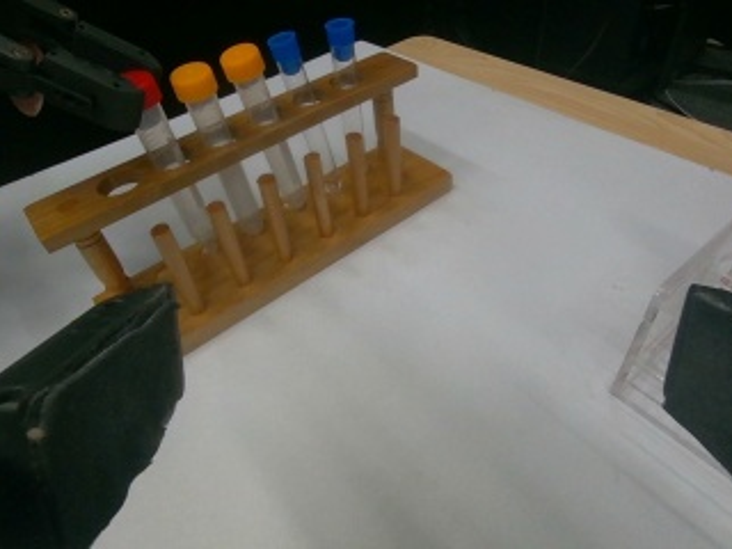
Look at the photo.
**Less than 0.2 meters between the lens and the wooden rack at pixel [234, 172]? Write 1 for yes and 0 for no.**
0

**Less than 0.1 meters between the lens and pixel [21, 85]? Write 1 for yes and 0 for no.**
0

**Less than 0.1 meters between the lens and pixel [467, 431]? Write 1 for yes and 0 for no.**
0

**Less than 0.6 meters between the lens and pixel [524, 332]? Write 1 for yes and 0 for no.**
1

